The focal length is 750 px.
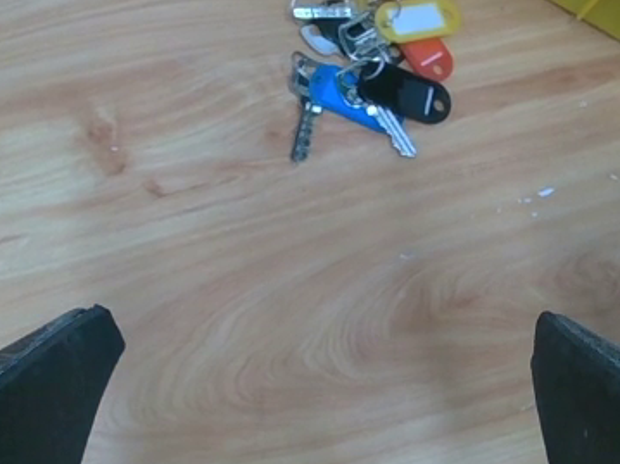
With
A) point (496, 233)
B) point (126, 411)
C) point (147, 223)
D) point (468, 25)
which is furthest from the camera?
point (468, 25)

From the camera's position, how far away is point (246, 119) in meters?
0.349

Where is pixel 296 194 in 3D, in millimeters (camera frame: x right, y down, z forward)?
(-6, -17, 344)

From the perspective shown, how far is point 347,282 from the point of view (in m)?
0.337

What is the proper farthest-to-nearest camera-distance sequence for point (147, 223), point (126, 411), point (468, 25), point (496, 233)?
point (468, 25), point (496, 233), point (147, 223), point (126, 411)

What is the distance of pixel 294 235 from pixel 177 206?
5.4 cm

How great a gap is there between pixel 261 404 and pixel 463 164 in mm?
148

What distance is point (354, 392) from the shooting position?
32.5 centimetres

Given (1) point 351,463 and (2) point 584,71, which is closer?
(1) point 351,463

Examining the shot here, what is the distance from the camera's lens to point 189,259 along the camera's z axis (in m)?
0.329

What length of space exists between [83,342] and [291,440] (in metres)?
0.194

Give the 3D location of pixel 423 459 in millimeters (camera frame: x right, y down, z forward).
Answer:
(50, 99, 322)

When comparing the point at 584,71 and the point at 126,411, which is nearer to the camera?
the point at 126,411

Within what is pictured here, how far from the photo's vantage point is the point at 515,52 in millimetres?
379

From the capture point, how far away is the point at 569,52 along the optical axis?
1.261 feet

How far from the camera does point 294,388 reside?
32.2 cm

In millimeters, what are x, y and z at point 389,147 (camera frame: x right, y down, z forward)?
(38, -40, 356)

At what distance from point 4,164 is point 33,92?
36mm

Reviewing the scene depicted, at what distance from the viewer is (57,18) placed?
34.8cm

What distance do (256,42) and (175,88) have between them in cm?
4.6

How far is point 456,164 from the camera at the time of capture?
0.359 metres

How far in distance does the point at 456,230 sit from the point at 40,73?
0.204 meters

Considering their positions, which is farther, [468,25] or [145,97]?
[468,25]
